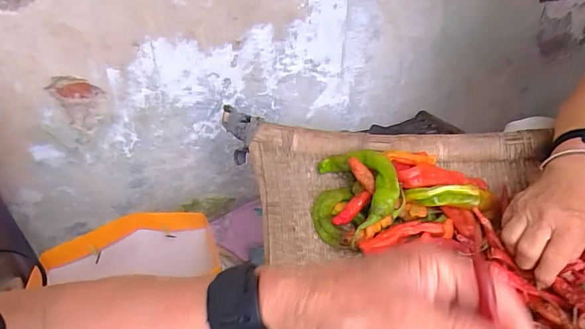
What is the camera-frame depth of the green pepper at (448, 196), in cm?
47.6
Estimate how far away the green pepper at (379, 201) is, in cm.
50.1
